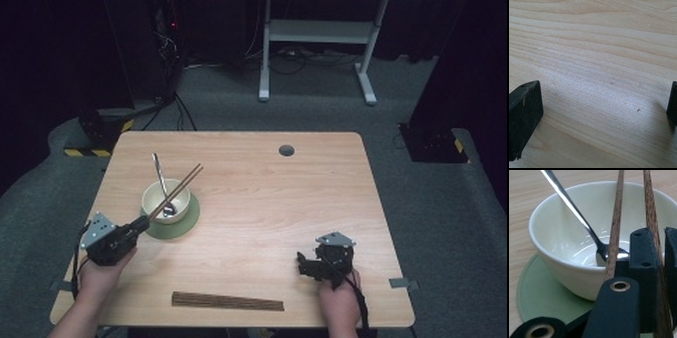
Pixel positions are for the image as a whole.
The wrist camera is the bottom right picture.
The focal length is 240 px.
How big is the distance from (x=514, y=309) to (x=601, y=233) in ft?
0.340

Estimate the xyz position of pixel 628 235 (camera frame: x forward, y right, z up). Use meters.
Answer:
(0.244, 0.037, 0.019)

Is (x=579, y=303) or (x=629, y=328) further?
(x=579, y=303)

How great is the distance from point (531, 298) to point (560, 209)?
80 mm

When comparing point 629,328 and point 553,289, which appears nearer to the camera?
point 629,328

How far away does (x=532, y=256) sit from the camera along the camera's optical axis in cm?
25.8

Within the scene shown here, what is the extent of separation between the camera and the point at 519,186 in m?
0.387

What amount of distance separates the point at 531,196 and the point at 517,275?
0.512 ft

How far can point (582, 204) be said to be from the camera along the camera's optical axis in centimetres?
23.5

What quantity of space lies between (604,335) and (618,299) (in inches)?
0.49

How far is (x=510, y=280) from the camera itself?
0.789 ft

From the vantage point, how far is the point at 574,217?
23.2 centimetres

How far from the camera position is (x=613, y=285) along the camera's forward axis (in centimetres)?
7.2

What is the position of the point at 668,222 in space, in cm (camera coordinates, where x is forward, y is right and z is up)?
(20.2, 6.6, 2.7)

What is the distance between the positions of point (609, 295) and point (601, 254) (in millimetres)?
143

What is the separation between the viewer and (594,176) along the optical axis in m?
0.403

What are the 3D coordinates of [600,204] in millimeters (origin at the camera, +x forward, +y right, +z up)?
(239, 8, 50)

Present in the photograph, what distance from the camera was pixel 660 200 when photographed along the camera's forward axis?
21.0cm

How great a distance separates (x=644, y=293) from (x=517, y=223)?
0.261 m

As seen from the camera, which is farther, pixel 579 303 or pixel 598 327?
pixel 579 303

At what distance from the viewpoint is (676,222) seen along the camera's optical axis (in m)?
0.190
